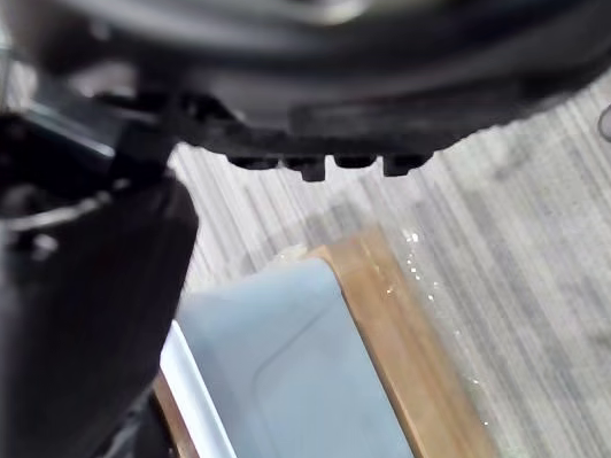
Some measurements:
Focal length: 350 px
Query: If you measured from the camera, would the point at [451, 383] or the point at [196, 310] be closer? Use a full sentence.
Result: Checking the point at [451, 383] against the point at [196, 310], the one with less depth is the point at [196, 310].
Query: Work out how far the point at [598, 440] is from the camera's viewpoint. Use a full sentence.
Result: The depth of the point at [598, 440] is 643mm.
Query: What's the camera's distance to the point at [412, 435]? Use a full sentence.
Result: The distance from the camera to the point at [412, 435] comes out to 625mm.
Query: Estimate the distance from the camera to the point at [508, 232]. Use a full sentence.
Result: The point at [508, 232] has a depth from the camera of 639mm.
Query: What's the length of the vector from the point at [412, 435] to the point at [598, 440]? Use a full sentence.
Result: Measured in 3D, the distance from the point at [412, 435] to the point at [598, 440] is 354mm.
